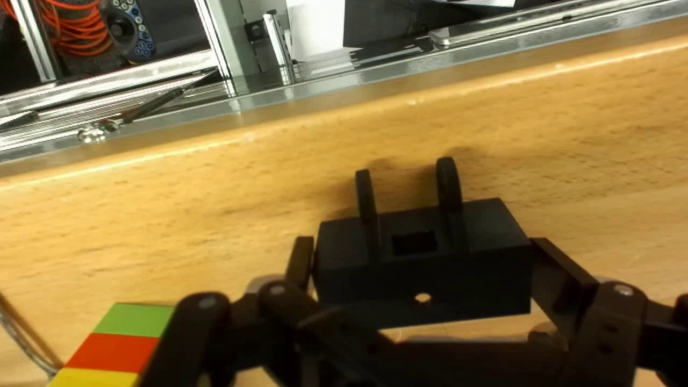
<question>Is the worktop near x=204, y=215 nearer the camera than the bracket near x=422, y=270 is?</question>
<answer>No.</answer>
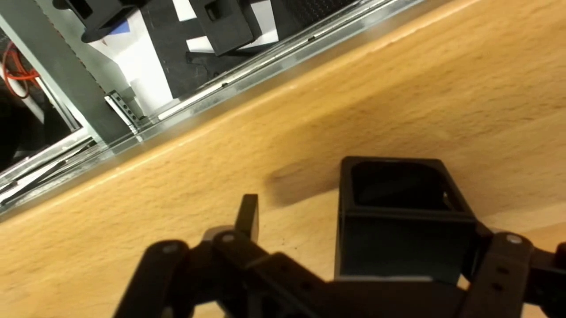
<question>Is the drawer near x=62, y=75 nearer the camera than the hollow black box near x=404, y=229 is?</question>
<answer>No.</answer>
